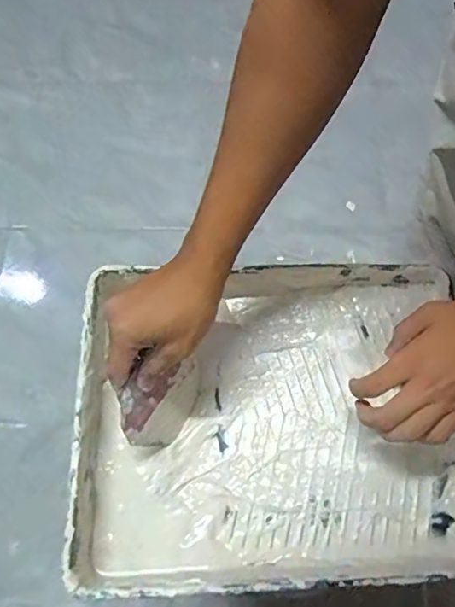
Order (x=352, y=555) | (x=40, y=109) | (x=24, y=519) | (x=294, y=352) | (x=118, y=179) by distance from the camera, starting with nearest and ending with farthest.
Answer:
1. (x=352, y=555)
2. (x=294, y=352)
3. (x=24, y=519)
4. (x=118, y=179)
5. (x=40, y=109)

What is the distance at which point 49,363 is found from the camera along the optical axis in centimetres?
103.5

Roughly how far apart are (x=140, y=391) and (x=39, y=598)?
629 mm

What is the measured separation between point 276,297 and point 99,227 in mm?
636

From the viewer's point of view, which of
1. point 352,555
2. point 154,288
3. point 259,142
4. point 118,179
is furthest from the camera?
point 118,179

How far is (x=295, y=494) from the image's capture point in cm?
49.3

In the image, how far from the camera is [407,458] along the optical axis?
494mm

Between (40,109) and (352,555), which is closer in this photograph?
(352,555)

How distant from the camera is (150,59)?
1.286 metres

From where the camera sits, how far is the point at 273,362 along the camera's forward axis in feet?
1.753

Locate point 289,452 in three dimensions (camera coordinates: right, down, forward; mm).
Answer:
(59, 139, 507)

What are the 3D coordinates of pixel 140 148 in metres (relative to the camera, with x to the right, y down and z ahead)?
(-0.186, -0.337, 1.147)

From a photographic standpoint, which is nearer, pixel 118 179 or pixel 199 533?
pixel 199 533

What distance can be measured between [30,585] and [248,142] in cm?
84.8

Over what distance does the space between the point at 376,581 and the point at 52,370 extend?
744 mm

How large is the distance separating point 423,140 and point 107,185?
27.00 inches

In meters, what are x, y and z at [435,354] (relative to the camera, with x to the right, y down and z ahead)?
(0.162, 0.039, 0.405)

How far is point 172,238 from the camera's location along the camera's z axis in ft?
3.691

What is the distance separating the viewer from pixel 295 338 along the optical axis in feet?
1.762

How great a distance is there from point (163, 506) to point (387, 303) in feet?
0.946

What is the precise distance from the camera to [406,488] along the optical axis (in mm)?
484

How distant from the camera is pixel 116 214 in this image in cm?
110.0
